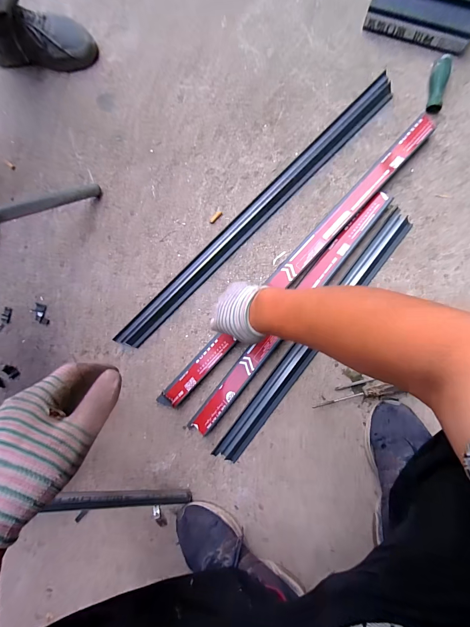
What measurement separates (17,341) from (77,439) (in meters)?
0.550

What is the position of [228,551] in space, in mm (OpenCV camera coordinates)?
(-11, 421, 513)

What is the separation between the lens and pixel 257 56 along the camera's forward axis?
0.629m

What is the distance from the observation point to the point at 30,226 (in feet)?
2.215

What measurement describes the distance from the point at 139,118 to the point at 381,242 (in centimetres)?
59.1

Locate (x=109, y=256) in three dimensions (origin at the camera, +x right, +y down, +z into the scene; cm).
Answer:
(-27.6, -12.6, 64.1)

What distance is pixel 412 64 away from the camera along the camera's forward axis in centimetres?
58.5

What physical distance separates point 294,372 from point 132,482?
1.337 ft

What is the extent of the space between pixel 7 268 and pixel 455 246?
96.3cm

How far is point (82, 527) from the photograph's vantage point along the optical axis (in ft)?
1.952

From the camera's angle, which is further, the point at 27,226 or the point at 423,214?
the point at 27,226

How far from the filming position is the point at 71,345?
0.639 m

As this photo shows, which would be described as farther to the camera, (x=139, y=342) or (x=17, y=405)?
(x=139, y=342)

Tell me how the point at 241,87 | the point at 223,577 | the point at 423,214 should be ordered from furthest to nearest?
the point at 241,87, the point at 423,214, the point at 223,577

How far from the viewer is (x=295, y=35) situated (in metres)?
0.622

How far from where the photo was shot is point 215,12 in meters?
0.646

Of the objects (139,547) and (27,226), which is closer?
(139,547)

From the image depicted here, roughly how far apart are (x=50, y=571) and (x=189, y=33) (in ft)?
3.880

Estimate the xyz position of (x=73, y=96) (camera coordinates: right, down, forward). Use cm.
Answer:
(-37.4, -50.0, 67.2)

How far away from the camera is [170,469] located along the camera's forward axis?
1.944ft

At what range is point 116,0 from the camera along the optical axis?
674 millimetres

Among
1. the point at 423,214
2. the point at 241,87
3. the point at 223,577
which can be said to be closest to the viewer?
the point at 223,577

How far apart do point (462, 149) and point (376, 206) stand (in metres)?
0.204
